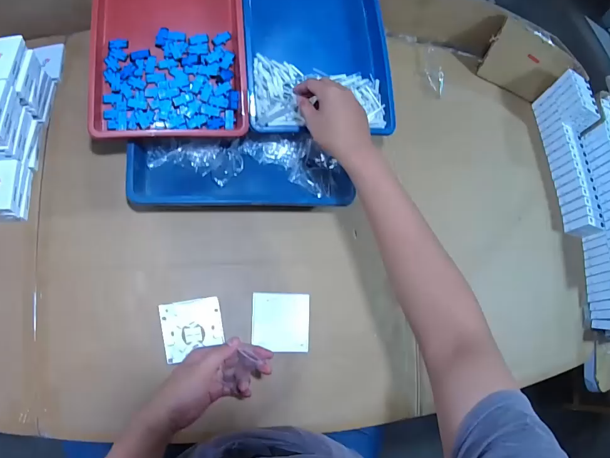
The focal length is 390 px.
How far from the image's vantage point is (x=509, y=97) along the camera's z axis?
0.836 meters

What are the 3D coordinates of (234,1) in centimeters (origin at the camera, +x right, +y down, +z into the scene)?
(-9.0, -36.8, 53.9)

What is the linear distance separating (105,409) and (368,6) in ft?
2.595

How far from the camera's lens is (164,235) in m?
0.551

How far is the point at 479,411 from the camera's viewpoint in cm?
29.7

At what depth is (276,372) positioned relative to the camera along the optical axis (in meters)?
0.534

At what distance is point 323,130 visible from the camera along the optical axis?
498 mm

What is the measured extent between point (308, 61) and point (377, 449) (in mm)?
667

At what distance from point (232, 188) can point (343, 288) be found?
231mm

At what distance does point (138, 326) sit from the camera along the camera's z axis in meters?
0.504

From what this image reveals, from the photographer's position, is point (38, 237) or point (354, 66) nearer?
point (38, 237)

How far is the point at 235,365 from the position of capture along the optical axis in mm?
479

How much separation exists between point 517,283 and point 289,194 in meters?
0.492

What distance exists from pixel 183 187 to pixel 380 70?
1.252 ft

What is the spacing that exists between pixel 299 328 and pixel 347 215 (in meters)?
0.197

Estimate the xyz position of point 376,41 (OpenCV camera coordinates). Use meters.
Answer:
(0.139, -0.317, 0.602)

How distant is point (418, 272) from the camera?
0.400 meters

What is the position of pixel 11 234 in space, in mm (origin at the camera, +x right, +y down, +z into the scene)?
(-463, 2, 486)

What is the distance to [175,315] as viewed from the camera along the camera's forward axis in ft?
1.708
